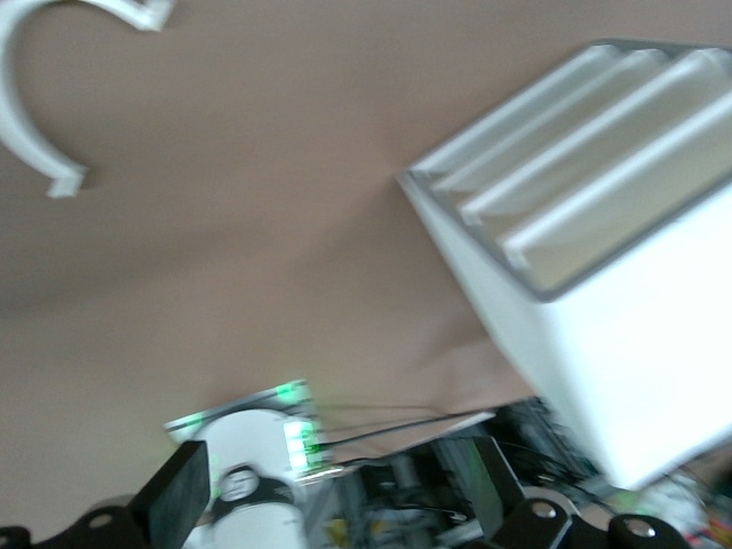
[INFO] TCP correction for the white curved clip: Left by 11 inches, up by 6 inches
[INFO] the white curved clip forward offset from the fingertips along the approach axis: 9 inches
